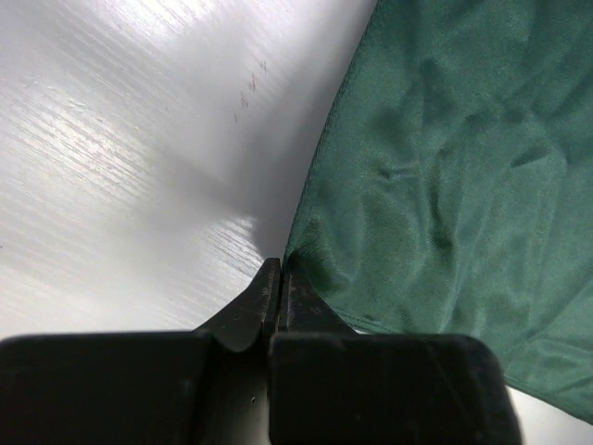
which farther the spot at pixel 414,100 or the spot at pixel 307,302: the spot at pixel 414,100
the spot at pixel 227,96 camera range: 14.4 cm
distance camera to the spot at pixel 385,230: 17.8 cm
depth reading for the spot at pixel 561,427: 32.5 cm
